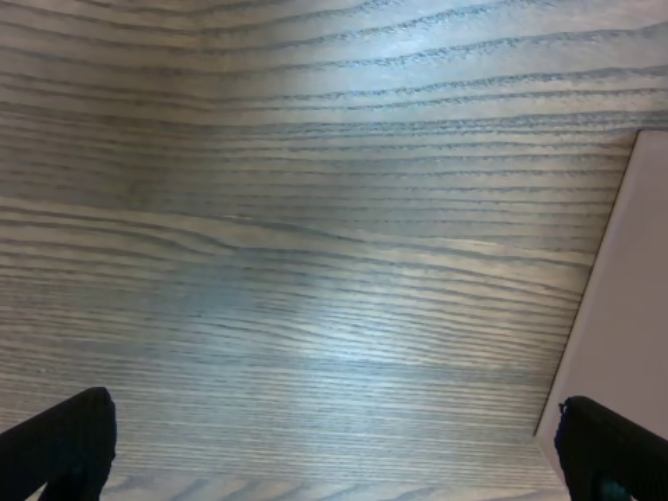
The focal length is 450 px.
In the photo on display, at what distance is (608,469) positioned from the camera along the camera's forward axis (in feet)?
0.254

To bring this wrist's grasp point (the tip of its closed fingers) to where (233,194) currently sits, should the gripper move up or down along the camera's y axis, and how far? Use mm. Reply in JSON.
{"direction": "up", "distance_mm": 59}

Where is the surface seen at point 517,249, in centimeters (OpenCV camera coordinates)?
(8.9, 0.0, 21.9)

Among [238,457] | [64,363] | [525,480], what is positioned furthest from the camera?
[525,480]

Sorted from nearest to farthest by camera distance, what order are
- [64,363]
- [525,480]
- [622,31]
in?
1. [622,31]
2. [64,363]
3. [525,480]

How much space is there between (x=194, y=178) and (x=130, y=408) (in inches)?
5.21

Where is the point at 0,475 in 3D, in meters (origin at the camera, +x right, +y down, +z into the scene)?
(-0.047, 0.032, 0.064)

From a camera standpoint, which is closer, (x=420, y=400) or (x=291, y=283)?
(x=291, y=283)

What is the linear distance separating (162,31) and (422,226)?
0.135 m

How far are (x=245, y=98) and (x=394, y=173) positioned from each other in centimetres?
7.1

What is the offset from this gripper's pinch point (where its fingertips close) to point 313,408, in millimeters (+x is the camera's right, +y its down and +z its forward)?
(-11, 53, 153)

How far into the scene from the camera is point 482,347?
240mm

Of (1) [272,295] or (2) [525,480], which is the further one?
(2) [525,480]

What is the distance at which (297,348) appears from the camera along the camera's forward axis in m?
0.233

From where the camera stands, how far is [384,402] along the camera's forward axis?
250mm

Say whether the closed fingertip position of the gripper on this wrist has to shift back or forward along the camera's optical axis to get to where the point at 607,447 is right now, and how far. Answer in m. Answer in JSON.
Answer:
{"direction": "back", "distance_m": 0.018}

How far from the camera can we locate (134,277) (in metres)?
0.212

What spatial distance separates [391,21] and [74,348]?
0.211 m

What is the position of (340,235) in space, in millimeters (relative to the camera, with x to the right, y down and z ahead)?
(3, -7, 210)

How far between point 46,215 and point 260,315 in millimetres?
105

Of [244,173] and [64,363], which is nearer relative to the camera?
[244,173]

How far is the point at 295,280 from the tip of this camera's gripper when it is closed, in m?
0.126

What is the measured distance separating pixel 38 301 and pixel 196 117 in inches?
4.62

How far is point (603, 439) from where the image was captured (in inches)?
3.11

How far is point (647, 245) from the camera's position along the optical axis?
0.626 feet

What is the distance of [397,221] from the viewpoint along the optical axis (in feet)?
0.688

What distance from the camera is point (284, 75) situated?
18.2 cm
